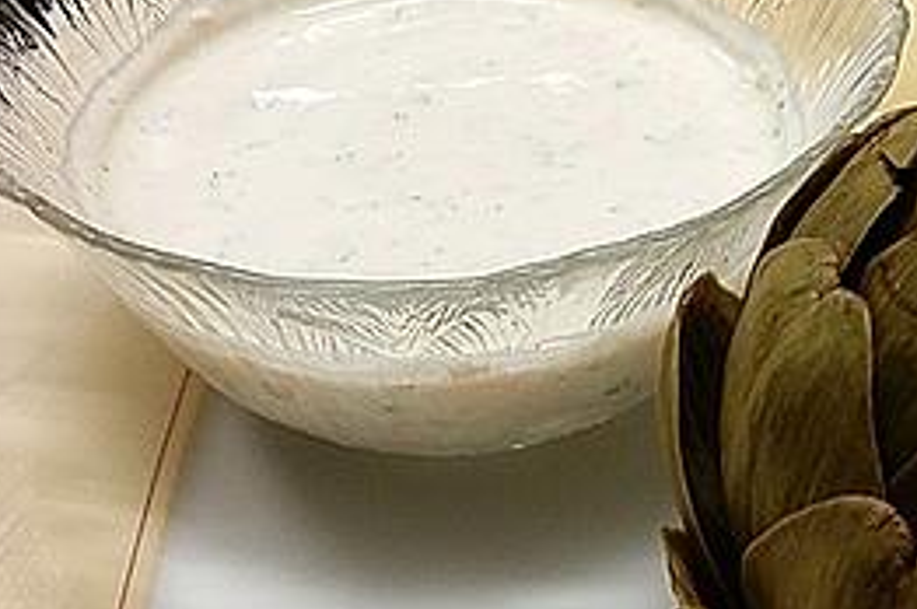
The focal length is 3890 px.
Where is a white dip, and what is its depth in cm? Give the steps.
Location: (428, 110)
Edges: (71, 138), (785, 89)
Span in the image = sqrt((785 - 71)^2 + (138 - 89)^2) = 716 px
Actual span: about 9.8 cm
Distance from the camera = focal length * actual span / span in the image = 3890 * 9.8 / 716 = 53.2 cm
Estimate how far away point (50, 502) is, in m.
0.49
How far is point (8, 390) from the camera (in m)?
0.51
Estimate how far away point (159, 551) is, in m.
0.49
